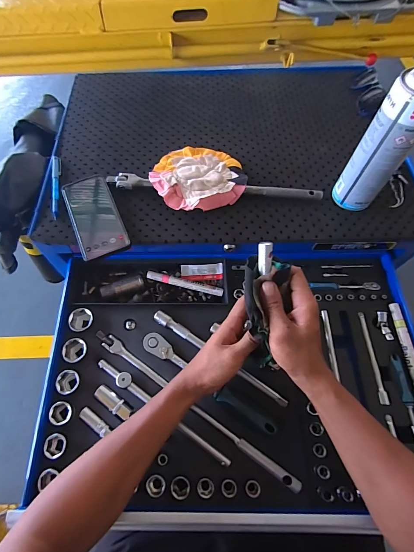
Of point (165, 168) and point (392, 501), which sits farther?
point (165, 168)

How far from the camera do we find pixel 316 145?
569 mm

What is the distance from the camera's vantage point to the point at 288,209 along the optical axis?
513 millimetres

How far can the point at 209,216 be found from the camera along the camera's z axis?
1.646 ft

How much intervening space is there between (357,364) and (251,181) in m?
0.353

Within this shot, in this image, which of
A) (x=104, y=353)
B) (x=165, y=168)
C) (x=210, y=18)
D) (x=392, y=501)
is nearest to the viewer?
(x=392, y=501)

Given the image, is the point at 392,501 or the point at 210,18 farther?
the point at 210,18

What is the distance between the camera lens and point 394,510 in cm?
33.7

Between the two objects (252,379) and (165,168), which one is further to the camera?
(165,168)

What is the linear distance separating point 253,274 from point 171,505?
12.50 inches

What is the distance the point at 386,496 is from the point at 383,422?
0.435 ft

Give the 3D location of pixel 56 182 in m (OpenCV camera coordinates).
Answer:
(-0.275, -0.169, 0.519)

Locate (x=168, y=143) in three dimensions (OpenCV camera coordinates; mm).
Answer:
(-78, -257, 572)

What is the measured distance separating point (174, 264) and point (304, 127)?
1.201ft

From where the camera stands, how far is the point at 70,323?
1.587 ft

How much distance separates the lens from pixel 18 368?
122.3 cm

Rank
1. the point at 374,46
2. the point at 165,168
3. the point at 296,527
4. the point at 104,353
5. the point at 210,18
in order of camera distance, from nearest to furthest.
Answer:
the point at 296,527, the point at 104,353, the point at 165,168, the point at 210,18, the point at 374,46

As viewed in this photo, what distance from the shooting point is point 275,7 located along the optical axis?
2.330 feet

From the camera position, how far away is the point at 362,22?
0.704 metres

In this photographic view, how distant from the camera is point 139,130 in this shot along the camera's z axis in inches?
22.84

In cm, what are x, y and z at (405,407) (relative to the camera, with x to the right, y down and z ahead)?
(29.3, 19.8, 46.5)

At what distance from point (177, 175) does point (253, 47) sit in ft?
1.747

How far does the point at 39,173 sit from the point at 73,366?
0.370 m
